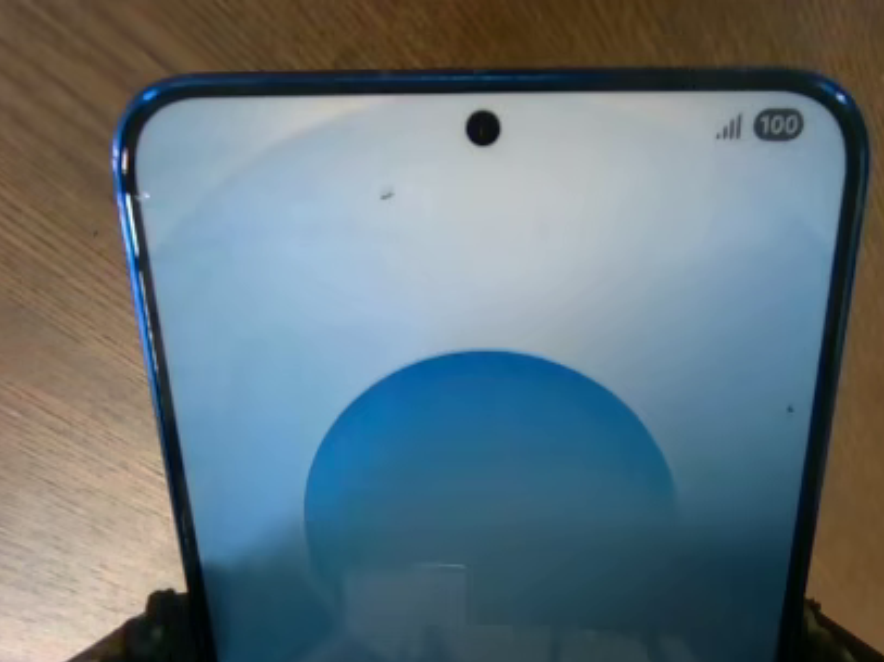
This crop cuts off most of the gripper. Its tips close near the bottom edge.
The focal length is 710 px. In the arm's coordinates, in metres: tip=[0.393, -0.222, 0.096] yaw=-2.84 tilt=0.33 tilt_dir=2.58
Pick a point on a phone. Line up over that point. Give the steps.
Phone: pixel (491, 274)
Going straight down, the gripper lands at: (502, 641)
Gap right in the picture ~ 0.001 m
Gap up in the picture ~ 0.051 m
Picture right, in the arm's axes = (cos(yaw), sin(yaw)) = (cos(-2.84), sin(-2.84)) = (-0.955, -0.297)
Picture up, in the arm's axes = (-sin(yaw), cos(yaw)) = (0.297, -0.955)
Move = gap right * picture right + gap up * picture up = 0.001 * (-0.955, -0.297) + 0.051 * (0.297, -0.955) = (0.014, -0.049) m
Target = tip + move = (0.393, -0.222) + (0.014, -0.049) = (0.407, -0.271) m
Length of the move = sqrt(0.014**2 + (-0.049)**2) = 0.051 m
Lined up already (within 0.02 m)? 0.051 >= 0.02, so no
